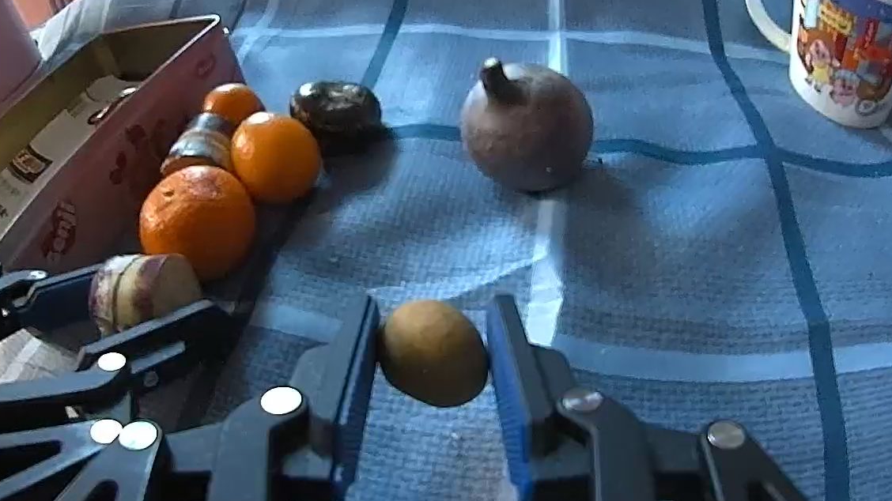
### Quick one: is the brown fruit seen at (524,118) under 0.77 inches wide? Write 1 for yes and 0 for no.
0

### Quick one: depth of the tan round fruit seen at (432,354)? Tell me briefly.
4.1 inches, roughly.

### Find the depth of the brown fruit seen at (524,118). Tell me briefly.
Maybe 6.4 inches.

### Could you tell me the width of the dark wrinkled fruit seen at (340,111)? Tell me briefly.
Somewhere near 1.4 inches.

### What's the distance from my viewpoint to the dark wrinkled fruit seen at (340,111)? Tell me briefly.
8.1 inches from the camera.

